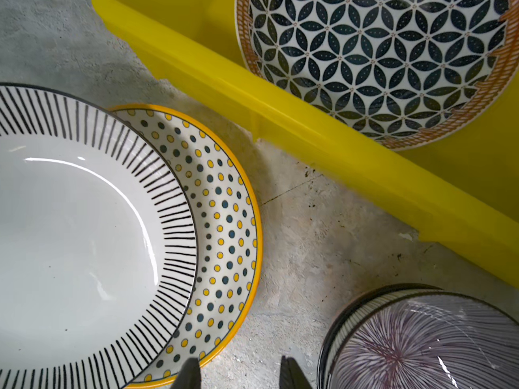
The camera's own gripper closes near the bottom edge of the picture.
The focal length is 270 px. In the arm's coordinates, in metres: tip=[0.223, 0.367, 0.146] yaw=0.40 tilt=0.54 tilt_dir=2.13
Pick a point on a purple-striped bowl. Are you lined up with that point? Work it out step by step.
Purple-striped bowl: pixel (439, 377)
Spot straight below the gripper: (249, 304)
Error right in the picture ≈ 0.123 m
Error up in the picture ≈ -0.040 m
Picture right, in the arm's axes = (cos(yaw), sin(yaw)) = (cos(0.40), sin(0.40)) = (0.921, 0.389)
Picture up, in the arm's axes = (-sin(yaw), cos(yaw)) = (-0.389, 0.921)
Move = error right · picture right + error up · picture up = 0.123 · (0.921, 0.389) + (-0.040) · (-0.389, 0.921) = (0.129, 0.011) m
New position = tip + move = (0.223, 0.367) + (0.129, 0.011) = (0.352, 0.378) m
Distance to move = √(0.129² + 0.011²) = 0.129 m
Lined up (within 0.02 m)? 0.129 ≥ 0.02, so no
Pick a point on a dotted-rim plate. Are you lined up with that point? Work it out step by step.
Dotted-rim plate: pixel (218, 233)
Spot straight below the gripper: (249, 304)
Error right in the picture ≈ -0.024 m
Error up in the picture ≈ 0.048 m
Picture right, in the arm's axes = (cos(yaw), sin(yaw)) = (cos(0.40), sin(0.40)) = (0.921, 0.389)
Picture up, in the arm's axes = (-sin(yaw), cos(yaw)) = (-0.389, 0.921)
Move = error right · picture right + error up · picture up = -0.024 · (0.921, 0.389) + 0.048 · (-0.389, 0.921) = (-0.041, 0.035) m
New position = tip + move = (0.223, 0.367) + (-0.041, 0.035) = (0.182, 0.402) m
Distance to move = √((-0.041)² + 0.035²) = 0.054 m
Lined up (within 0.02 m)? 0.054 ≥ 0.02, so no
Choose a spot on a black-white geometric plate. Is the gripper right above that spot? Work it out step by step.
Black-white geometric plate: pixel (378, 66)
Spot straight below the gripper: (249, 304)
Error right in the picture ≈ 0.102 m
Error up in the picture ≈ 0.173 m
Picture right, in the arm's axes = (cos(yaw), sin(yaw)) = (cos(0.40), sin(0.40)) = (0.921, 0.389)
Picture up, in the arm's axes = (-sin(yaw), cos(yaw)) = (-0.389, 0.921)
Move = error right · picture right + error up · picture up = 0.102 · (0.921, 0.389) + 0.173 · (-0.389, 0.921) = (0.027, 0.199) m
New position = tip + move = (0.223, 0.367) + (0.027, 0.199) = (0.250, 0.566) m
Distance to move = √(0.027² + 0.199²) = 0.201 m
Lined up (within 0.02 m)? 0.201 ≥ 0.02, so no
